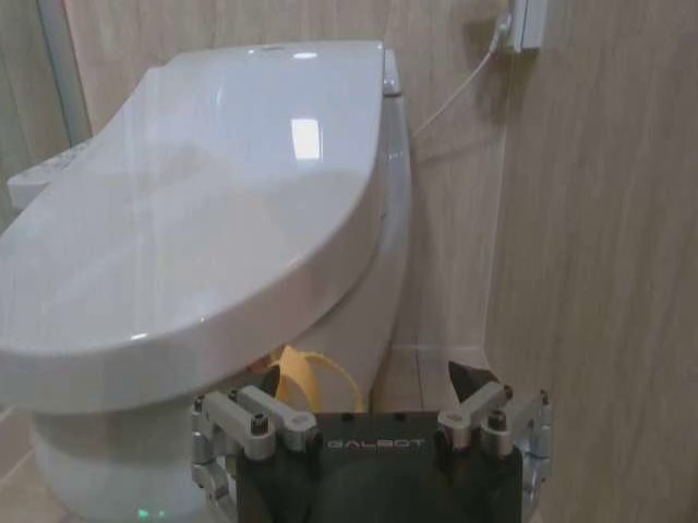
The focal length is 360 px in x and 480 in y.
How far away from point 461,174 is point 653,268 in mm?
482

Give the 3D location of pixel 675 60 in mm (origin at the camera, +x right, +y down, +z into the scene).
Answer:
(305, -146, 321)

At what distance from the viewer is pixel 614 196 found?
0.399 m

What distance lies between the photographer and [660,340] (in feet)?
1.066

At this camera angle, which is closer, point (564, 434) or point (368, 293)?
point (368, 293)

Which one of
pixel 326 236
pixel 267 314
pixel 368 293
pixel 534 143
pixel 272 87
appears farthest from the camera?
pixel 534 143

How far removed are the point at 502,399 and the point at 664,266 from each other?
0.297m

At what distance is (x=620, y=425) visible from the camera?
374mm

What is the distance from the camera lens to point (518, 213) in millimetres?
681

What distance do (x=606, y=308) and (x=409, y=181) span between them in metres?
0.353

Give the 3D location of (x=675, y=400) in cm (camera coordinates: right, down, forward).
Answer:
(29.1, 8.8, 30.6)

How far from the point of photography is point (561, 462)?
1.605 feet

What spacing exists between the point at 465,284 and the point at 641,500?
0.520 m

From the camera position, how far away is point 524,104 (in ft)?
2.214

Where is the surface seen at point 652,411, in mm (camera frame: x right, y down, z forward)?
(293, 103, 331)

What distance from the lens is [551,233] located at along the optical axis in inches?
21.58

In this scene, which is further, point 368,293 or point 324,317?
point 368,293

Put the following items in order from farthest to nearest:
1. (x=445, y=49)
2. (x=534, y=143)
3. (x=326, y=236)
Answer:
(x=445, y=49) > (x=534, y=143) > (x=326, y=236)

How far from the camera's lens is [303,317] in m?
0.262

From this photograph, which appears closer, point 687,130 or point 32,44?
point 687,130

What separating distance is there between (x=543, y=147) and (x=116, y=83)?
93.3cm

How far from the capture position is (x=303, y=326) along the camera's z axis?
0.263 m

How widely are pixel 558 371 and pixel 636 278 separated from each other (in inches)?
7.06
